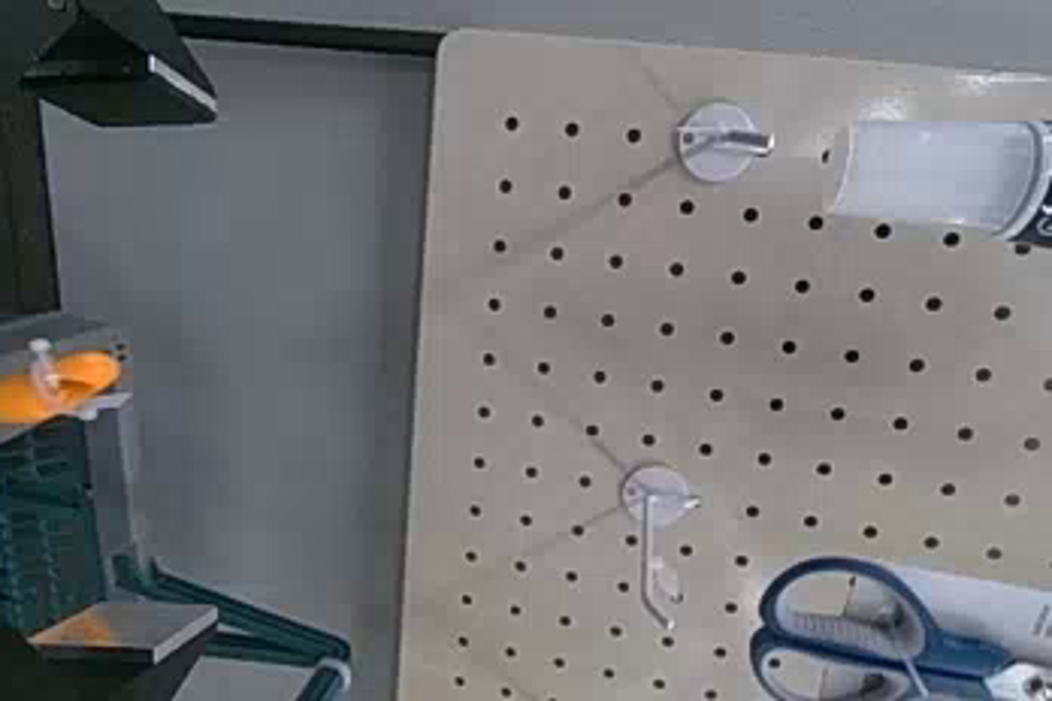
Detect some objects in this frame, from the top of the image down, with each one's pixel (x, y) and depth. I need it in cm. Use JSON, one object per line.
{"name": "metal pegboard hook", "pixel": [717, 140], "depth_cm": 29.2}
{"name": "metal pegboard hook", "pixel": [657, 497], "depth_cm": 33.9}

